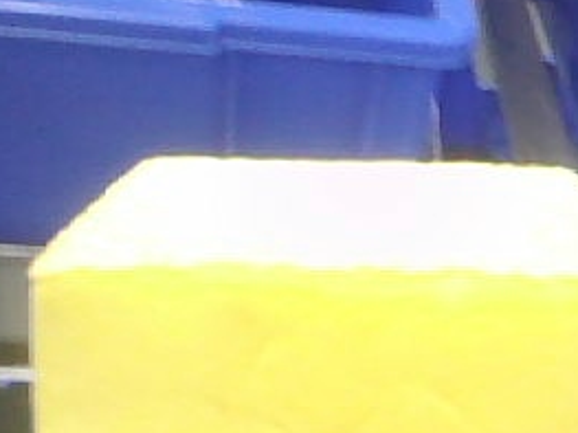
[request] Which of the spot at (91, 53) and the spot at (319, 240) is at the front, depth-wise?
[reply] the spot at (319, 240)
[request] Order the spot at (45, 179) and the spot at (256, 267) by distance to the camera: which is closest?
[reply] the spot at (256, 267)
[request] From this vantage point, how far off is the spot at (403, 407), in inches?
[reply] 3.3 inches
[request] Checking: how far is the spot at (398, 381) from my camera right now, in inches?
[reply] 3.2 inches
